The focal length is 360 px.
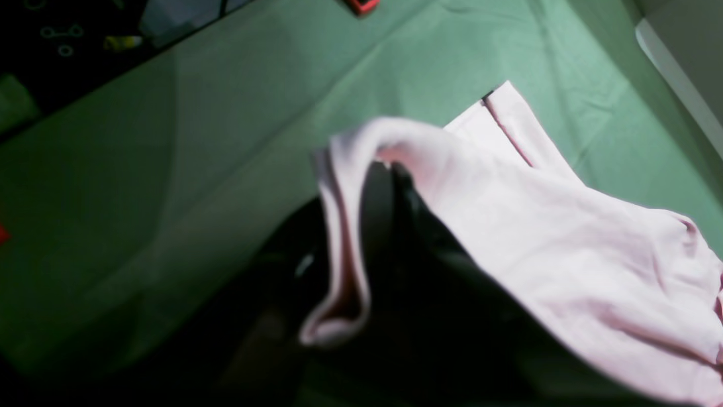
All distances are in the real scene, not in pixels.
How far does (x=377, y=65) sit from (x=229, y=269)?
0.718 feet

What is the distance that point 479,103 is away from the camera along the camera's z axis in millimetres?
363

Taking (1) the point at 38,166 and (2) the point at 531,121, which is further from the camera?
(2) the point at 531,121

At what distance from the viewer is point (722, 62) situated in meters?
0.483

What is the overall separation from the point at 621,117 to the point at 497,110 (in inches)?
7.51

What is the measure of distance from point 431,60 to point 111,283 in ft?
1.055

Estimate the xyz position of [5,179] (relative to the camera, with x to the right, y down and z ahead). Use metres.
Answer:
(-0.216, -0.015, 0.217)

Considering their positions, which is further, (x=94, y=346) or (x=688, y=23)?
(x=688, y=23)

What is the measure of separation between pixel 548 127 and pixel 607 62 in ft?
0.518

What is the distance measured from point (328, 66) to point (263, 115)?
0.248ft

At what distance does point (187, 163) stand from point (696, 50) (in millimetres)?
664

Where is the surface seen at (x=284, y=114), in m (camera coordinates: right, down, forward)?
(-0.062, -0.071, 0.289)

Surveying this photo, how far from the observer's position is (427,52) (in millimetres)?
356

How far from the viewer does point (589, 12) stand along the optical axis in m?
0.464

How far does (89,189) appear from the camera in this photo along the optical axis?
0.757 ft

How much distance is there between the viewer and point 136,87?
257 mm

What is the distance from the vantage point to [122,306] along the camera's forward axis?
0.720 feet

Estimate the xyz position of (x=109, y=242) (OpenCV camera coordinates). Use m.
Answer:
(-0.159, 0.025, 0.226)

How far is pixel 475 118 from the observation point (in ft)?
1.172

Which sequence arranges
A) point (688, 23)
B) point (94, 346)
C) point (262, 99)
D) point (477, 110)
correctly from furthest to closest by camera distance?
point (688, 23)
point (477, 110)
point (262, 99)
point (94, 346)

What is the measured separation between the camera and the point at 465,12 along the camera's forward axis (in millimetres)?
387

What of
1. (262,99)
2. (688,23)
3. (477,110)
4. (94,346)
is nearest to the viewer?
(94,346)

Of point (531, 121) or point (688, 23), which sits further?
point (688, 23)
